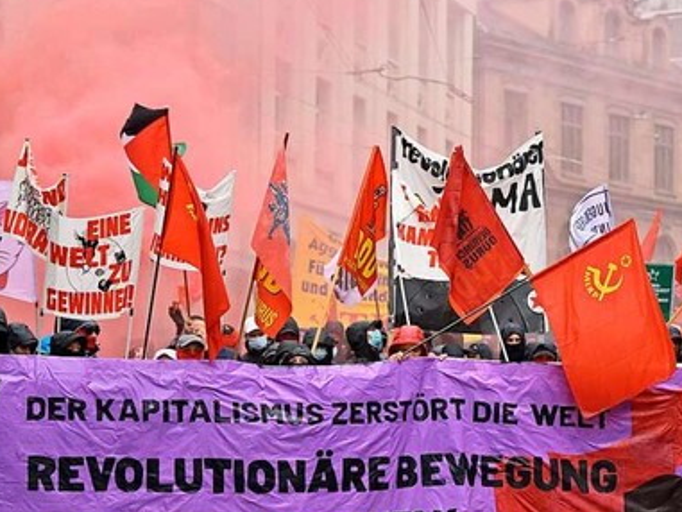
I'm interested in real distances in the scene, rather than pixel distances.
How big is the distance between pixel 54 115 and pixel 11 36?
4.88 ft

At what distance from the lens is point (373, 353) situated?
1502cm

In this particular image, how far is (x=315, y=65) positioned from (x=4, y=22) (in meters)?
10.6

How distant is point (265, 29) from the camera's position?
32.7 metres

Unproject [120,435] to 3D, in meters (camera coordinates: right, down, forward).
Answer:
(-1.33, 1.08, 11.75)

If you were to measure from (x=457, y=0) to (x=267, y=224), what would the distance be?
3056 cm

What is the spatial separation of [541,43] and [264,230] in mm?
38657

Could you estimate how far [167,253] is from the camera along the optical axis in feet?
41.3

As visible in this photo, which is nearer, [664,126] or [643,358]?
[643,358]

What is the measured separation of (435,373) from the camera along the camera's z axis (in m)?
12.2

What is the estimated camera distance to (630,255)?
40.2ft

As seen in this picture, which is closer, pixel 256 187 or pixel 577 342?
pixel 577 342

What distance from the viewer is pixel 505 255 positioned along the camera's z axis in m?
12.8

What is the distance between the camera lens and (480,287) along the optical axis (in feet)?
42.2

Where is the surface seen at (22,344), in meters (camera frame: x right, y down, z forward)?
(-1.99, 0.55, 12.20)

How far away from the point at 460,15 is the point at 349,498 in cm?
3499

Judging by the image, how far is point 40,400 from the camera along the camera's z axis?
11.7m

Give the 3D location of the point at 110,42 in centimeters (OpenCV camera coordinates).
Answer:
(-315, -292, 2661)

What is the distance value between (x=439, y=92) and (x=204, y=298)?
106 ft

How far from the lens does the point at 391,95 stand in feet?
133

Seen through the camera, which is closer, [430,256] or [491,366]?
[491,366]

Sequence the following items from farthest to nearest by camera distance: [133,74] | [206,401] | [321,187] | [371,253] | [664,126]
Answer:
1. [664,126]
2. [321,187]
3. [133,74]
4. [371,253]
5. [206,401]

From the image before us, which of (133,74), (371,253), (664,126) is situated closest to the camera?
(371,253)
